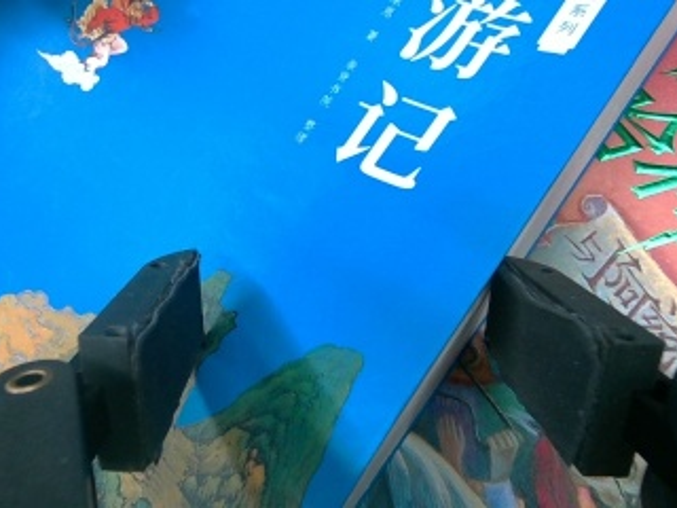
Prompt: What distance is the red book near [663, 212] from the camera at (millimeters)?
Response: Its depth is about 115 mm.

Prompt: Can you tell me whether the spot at pixel [9, 200] or the spot at pixel [221, 460] is closer to the camera?
Response: Going with the spot at pixel [221, 460].

Prompt: depth from camera for the spot at pixel [189, 447]
In millimeters, please.
Response: Depth: 89 mm.

Prompt: What's the depth to the spot at pixel [229, 439] (millimeters)?
Response: Somewhere near 88 mm.

Prompt: How far are the spot at pixel [229, 439] and the red book near [663, 212] from each other (millimeters)?
Response: Straight line: 112 mm.

Prompt: What distance is the spot at pixel [642, 191] from the camera at (millimeters)?
Response: It's about 118 mm away.

